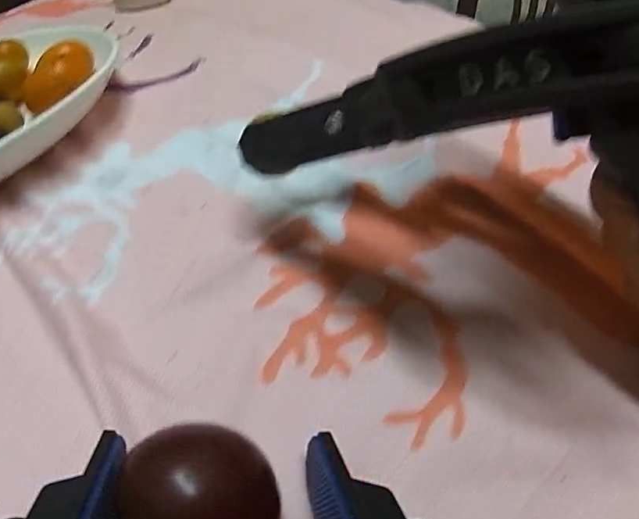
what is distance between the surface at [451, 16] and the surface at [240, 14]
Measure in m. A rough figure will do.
~0.20m
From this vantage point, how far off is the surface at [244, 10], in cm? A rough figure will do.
~42cm
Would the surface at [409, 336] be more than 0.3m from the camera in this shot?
No
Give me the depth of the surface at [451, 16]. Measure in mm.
~423mm
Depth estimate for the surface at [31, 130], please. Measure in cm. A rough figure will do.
~19cm
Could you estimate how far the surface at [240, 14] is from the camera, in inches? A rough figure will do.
~16in
